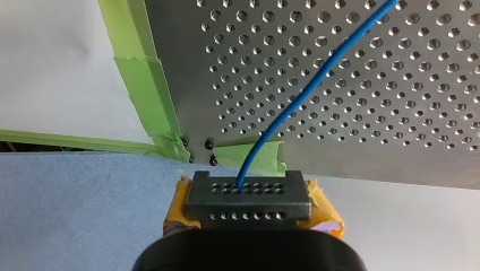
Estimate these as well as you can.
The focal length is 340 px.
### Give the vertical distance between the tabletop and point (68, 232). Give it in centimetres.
approx. 2.3 centimetres

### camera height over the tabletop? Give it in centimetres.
approx. 25.2 centimetres

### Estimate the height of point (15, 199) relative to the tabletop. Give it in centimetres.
approx. 1.6 centimetres

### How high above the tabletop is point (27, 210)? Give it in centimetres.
approx. 2.0 centimetres

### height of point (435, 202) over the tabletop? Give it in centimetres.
approx. 0.0 centimetres

